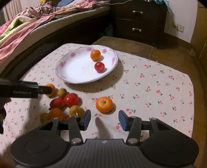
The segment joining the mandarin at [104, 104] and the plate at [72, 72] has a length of 0.152m.
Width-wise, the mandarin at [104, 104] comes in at 0.035m.
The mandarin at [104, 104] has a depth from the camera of 0.184m.
